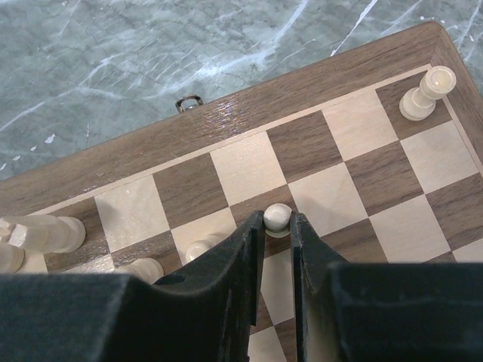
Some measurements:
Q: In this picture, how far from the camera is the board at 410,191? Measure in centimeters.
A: 16.2 cm
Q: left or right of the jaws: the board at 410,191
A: Right
